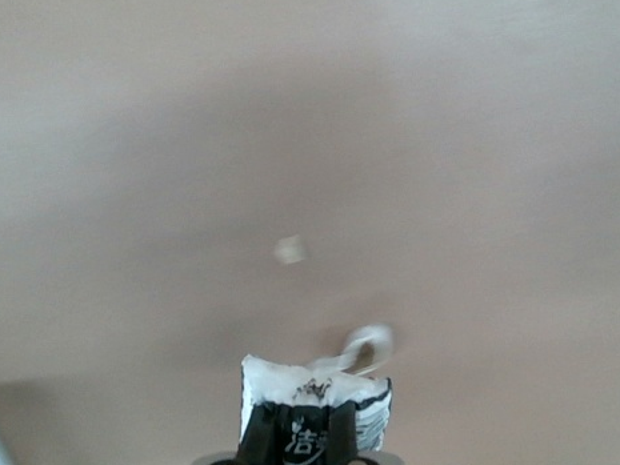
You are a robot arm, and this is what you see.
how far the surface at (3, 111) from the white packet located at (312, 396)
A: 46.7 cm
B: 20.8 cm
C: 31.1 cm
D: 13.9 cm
C
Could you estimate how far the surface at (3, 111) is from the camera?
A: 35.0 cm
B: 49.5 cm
A
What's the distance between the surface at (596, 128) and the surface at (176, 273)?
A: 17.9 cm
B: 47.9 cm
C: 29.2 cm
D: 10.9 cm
C
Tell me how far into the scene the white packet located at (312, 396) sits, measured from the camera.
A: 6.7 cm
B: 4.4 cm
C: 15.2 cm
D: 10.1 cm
C
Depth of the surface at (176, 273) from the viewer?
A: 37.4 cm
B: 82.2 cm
A
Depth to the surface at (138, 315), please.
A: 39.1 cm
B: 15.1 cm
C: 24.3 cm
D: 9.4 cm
A
